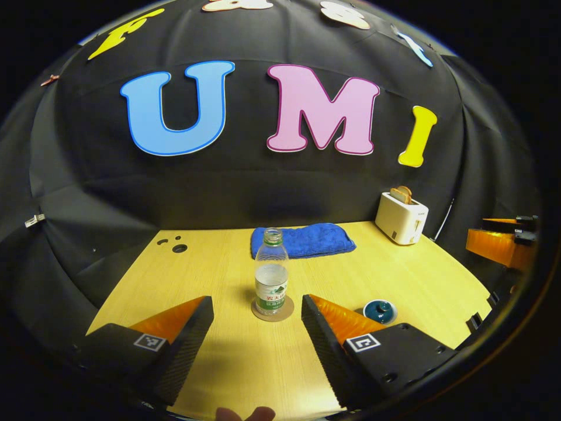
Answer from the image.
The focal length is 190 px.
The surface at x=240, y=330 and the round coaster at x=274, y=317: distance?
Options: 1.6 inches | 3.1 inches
3.1 inches

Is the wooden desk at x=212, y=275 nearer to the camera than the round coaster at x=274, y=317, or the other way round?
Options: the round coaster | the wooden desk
the round coaster

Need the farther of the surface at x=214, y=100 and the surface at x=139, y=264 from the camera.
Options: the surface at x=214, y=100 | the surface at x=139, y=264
the surface at x=139, y=264

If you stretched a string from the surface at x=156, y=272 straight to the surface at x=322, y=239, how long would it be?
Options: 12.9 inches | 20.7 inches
20.7 inches

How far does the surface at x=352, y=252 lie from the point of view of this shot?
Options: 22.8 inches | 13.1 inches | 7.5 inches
22.8 inches

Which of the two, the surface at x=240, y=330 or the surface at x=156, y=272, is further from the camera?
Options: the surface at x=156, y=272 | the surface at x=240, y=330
the surface at x=156, y=272

